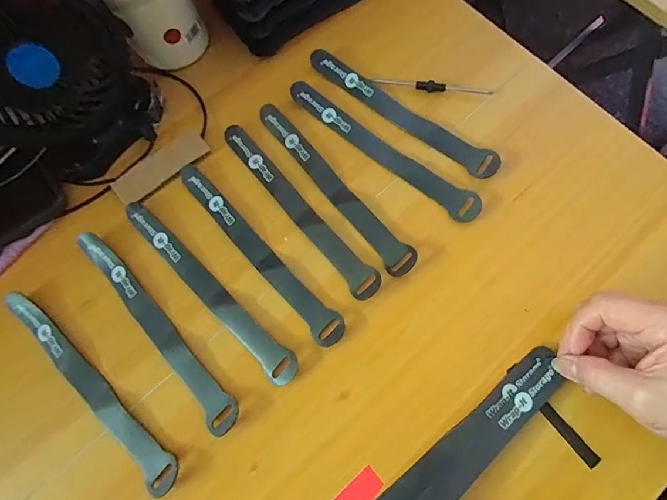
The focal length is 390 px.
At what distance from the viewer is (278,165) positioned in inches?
13.69

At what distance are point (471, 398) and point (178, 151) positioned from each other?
0.32 meters

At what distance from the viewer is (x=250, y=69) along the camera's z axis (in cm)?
37.7

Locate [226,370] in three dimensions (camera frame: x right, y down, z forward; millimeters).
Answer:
(-80, 91, 306)

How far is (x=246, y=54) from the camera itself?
38.3 cm

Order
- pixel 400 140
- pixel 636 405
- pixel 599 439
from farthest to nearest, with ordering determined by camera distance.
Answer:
pixel 400 140
pixel 599 439
pixel 636 405

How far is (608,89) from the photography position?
3.103 feet

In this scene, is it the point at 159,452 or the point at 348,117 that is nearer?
the point at 159,452

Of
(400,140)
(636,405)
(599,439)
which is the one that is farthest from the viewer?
(400,140)

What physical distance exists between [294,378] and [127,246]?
0.18 m

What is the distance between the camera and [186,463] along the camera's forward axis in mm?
290

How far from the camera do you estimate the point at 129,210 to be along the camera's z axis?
0.35 metres

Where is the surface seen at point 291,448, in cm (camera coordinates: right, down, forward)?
(-2.9, 14.1, 28.3)

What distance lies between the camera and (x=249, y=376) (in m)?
0.30

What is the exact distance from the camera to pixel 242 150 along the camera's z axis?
0.35m

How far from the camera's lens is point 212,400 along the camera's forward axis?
11.75 inches

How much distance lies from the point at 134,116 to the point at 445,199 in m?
0.28

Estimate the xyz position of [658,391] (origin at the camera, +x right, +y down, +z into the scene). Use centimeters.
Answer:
(18.7, 8.2, 21.0)

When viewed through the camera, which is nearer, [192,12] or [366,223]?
[366,223]

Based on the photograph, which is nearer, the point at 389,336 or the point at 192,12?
the point at 389,336

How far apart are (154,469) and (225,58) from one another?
35.2 cm

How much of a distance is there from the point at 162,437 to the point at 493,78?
40.5cm

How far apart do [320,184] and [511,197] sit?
16.3cm
